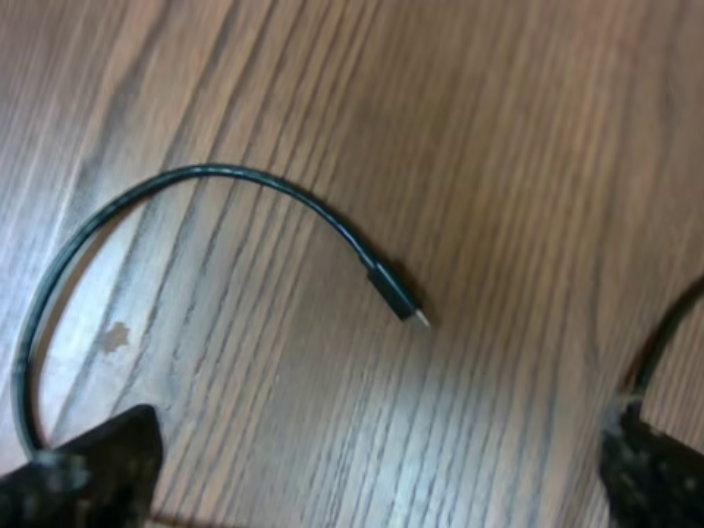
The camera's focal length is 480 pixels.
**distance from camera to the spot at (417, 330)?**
Its depth is about 7.2 inches.

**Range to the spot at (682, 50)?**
Maybe 7.1 inches.

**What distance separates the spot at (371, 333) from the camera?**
Depth: 7.2 inches.

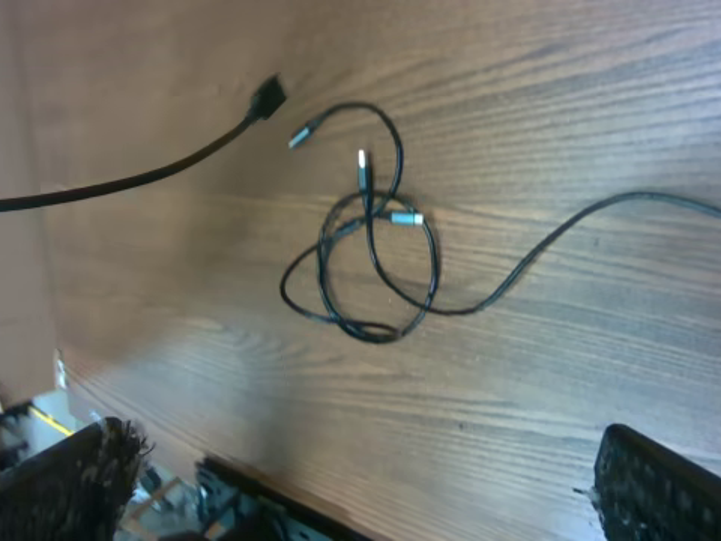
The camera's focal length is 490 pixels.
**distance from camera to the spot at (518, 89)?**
Its depth is about 14.3 inches.

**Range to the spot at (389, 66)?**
Maybe 16.6 inches.

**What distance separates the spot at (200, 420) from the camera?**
Depth: 26.7 inches.

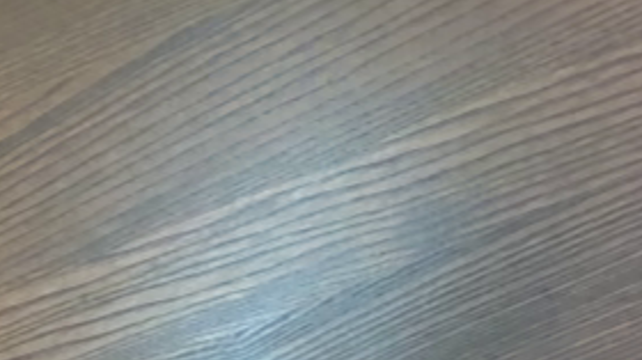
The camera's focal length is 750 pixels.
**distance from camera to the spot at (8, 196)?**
Its depth is about 18.0 inches.

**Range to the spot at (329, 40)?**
Maybe 18.7 inches.

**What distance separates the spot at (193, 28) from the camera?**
Depth: 18.8 inches.

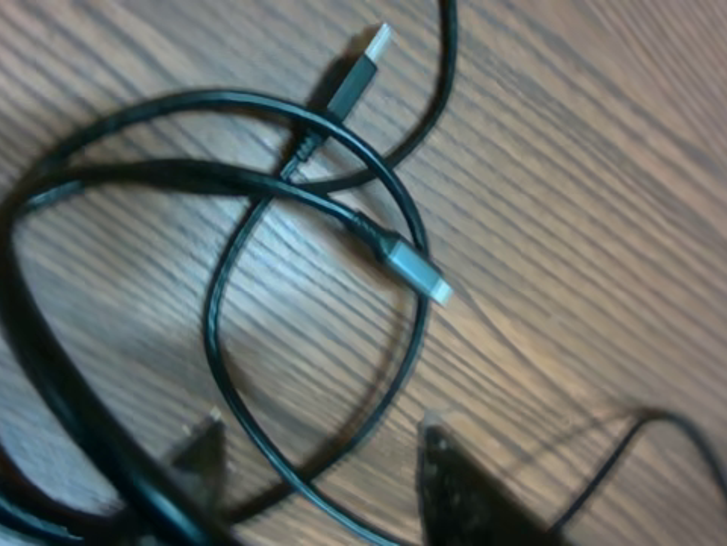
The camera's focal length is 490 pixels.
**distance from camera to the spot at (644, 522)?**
Its depth is about 9.5 inches.

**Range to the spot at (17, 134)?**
Maybe 5.0 inches.

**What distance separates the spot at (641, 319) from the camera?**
Depth: 9.0 inches.

